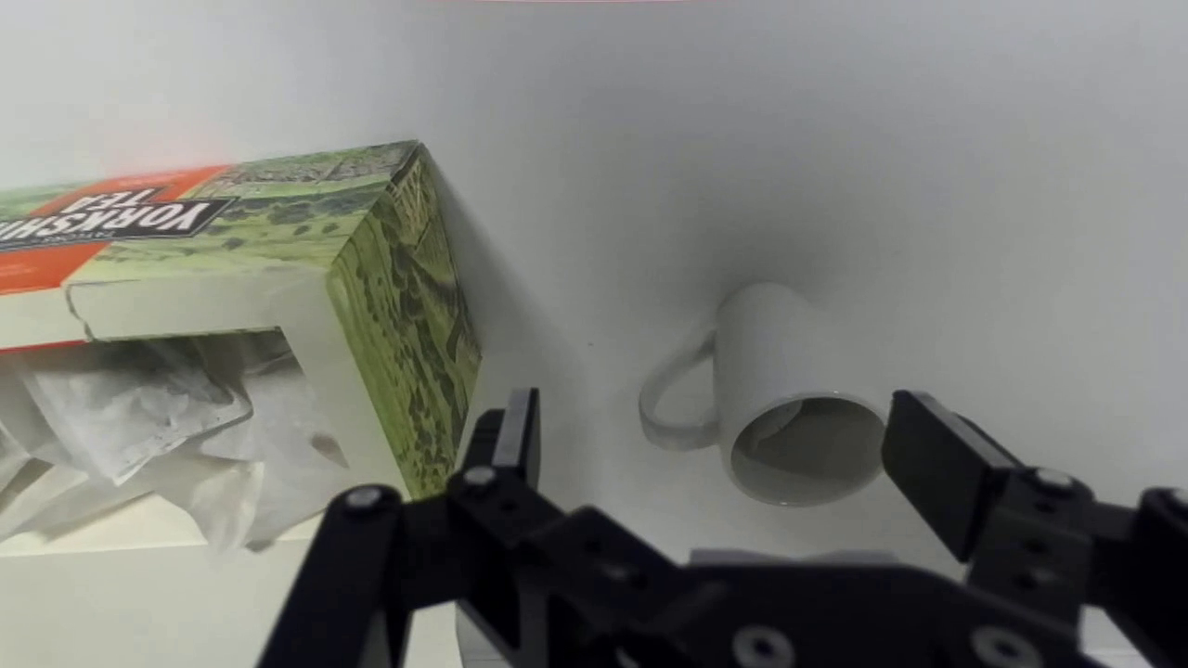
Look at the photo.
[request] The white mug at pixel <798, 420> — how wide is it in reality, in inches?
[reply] roughly 2.8 inches
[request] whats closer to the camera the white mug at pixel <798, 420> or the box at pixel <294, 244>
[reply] the box
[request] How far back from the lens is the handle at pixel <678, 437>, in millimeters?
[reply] roughly 290 millimeters
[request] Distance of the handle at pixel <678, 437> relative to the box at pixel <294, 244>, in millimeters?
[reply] roughly 167 millimeters
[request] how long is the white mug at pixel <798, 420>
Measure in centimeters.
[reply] roughly 10.5 centimeters
